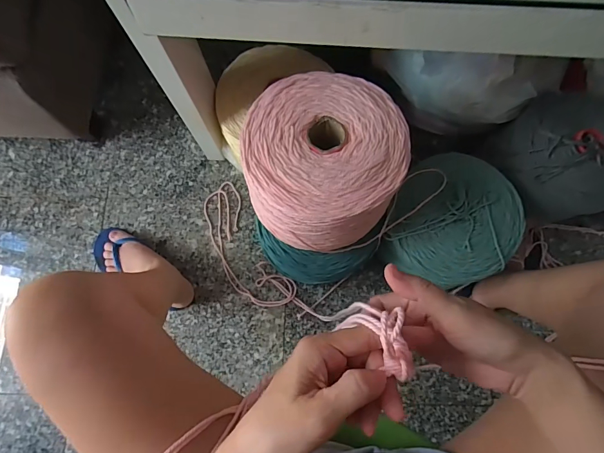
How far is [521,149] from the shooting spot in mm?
630

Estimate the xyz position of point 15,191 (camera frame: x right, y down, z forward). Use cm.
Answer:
(-62.2, -7.6, 78.8)

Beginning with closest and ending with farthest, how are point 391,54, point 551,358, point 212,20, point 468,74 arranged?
point 551,358
point 212,20
point 468,74
point 391,54

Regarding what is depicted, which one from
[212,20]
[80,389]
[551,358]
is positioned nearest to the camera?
[551,358]

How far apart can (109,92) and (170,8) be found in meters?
0.528

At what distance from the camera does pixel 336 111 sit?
48.2cm

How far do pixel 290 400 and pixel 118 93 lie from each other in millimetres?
858

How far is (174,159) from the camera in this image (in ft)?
2.656

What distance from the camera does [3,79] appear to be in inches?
21.96

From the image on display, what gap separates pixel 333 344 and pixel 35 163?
0.859 m

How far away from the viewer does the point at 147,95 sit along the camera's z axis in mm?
832

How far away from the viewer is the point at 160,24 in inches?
17.01

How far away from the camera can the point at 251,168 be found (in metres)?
0.462

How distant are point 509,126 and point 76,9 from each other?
0.793m

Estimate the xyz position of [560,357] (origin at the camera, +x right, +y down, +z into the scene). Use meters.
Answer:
(0.168, 0.085, 0.236)

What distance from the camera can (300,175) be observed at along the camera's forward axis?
1.478ft

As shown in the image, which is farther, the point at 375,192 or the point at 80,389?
the point at 375,192

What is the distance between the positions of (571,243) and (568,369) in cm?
64.2

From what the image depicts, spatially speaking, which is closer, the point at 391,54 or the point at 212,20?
the point at 212,20

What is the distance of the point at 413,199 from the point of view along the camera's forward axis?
0.599 meters

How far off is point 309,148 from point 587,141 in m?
0.475

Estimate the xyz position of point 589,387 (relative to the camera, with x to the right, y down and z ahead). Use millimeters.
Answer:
(184, 103, 233)

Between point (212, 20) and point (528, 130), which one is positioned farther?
point (528, 130)
